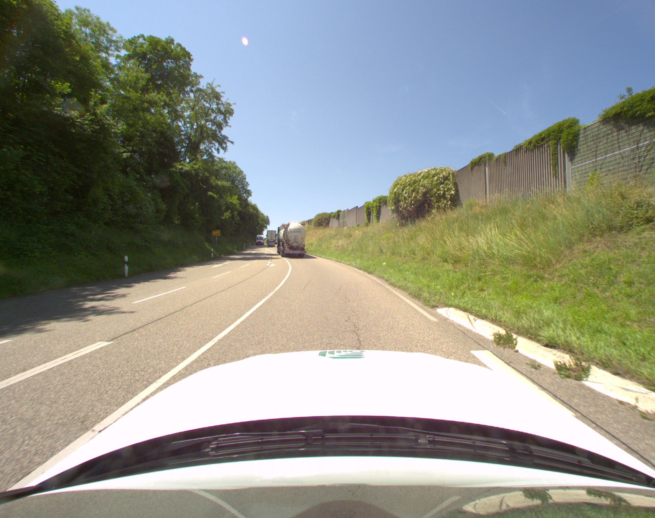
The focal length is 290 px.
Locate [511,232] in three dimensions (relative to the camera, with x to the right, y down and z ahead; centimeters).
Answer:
(623, -91, 937)

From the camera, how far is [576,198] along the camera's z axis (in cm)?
809

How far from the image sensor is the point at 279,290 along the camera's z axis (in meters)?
9.52

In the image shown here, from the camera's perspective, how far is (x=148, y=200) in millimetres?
21858

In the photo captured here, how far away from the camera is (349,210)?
1940 inches

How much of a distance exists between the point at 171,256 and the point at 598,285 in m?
23.9

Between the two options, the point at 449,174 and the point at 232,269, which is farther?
the point at 449,174

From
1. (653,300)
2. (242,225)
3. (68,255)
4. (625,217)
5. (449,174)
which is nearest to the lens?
(653,300)

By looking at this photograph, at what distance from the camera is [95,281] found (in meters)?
12.2

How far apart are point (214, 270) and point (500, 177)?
674 inches

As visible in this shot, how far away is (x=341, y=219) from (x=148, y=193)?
34.8 m

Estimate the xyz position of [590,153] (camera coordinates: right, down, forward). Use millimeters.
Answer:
(10374, -4101, 10635)

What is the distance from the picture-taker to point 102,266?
1455 centimetres

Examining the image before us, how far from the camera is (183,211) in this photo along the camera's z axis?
31.4 m

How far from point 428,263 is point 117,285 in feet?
41.3

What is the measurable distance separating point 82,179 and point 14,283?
28.4 feet

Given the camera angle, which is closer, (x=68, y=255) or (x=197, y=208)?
(x=68, y=255)

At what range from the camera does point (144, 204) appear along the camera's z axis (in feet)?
73.6

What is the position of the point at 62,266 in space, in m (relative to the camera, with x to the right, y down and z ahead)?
(-11.19, 0.30, 12.61)

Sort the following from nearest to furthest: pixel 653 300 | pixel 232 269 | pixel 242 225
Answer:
pixel 653 300 < pixel 232 269 < pixel 242 225

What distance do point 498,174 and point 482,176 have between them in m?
1.34

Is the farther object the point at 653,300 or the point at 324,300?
the point at 324,300

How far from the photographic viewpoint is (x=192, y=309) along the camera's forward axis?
22.2 ft
